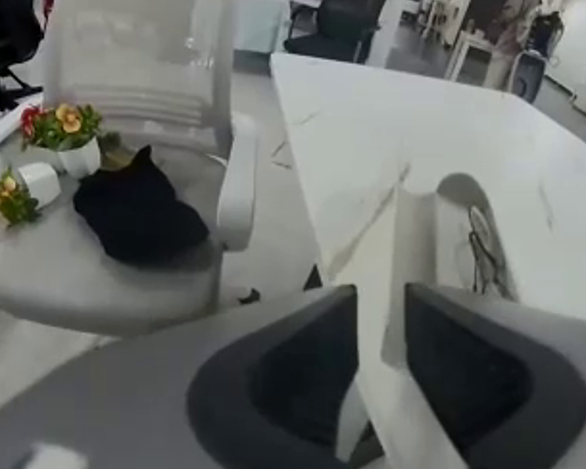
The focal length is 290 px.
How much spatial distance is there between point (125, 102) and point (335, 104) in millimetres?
519

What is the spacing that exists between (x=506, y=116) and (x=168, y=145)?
0.795 metres

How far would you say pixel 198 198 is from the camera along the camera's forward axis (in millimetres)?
632

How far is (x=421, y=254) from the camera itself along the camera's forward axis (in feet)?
0.682

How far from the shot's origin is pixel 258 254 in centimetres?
123.3

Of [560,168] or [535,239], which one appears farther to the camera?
[560,168]

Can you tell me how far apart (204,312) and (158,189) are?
25.3 cm

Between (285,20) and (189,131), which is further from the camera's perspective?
(285,20)

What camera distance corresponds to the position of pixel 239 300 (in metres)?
1.003

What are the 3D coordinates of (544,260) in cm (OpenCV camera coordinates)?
(22.5, 4.1, 20.7)

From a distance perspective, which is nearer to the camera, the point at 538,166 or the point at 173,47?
the point at 538,166

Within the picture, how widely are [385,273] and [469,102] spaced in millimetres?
496

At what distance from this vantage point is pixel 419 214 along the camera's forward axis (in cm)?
23.6

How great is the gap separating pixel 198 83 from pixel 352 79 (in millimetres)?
354

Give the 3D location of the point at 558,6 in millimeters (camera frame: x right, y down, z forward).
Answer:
(1803, -1531, 1001)

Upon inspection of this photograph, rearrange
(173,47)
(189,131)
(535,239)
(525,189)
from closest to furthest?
(535,239) → (525,189) → (173,47) → (189,131)

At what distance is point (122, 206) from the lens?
53.3 centimetres

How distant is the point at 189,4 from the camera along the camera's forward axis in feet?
1.630

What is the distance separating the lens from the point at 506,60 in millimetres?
1516

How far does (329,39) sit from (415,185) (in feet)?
6.772

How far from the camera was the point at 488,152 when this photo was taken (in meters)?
0.332

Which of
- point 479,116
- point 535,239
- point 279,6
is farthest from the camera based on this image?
point 279,6

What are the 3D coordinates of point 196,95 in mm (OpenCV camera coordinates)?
(-229, -292, 606)
